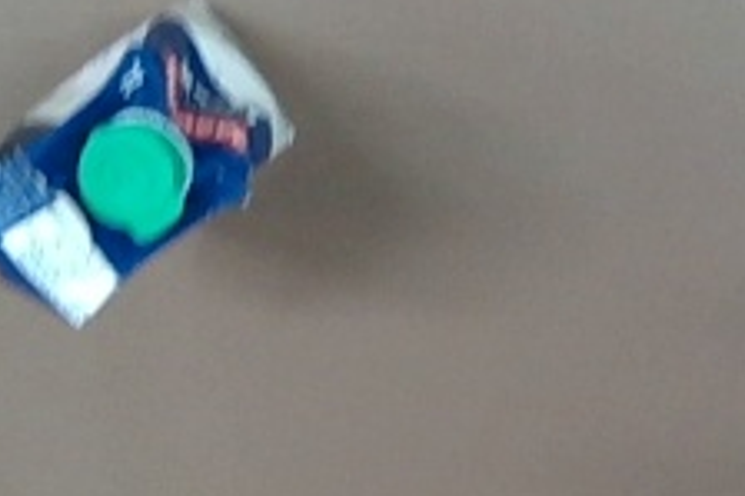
[request] In the real world, how wide is the green cap in mm? No need to be exact. Reply in plain English.
[reply] About 34 millimeters.
[request] Range to the green cap in mm? No need to be exact. Reply in plain English.
[reply] Around 389 millimeters.
